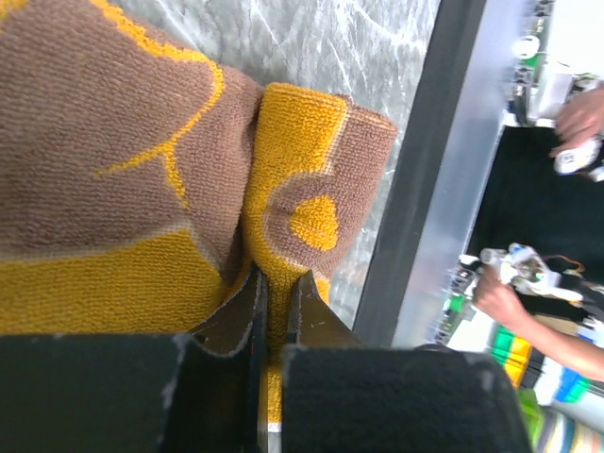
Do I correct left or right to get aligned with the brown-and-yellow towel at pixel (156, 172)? left
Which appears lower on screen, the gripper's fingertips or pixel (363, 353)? pixel (363, 353)
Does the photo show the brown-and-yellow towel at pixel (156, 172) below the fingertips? no
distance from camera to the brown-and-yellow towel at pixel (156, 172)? around 103 millimetres
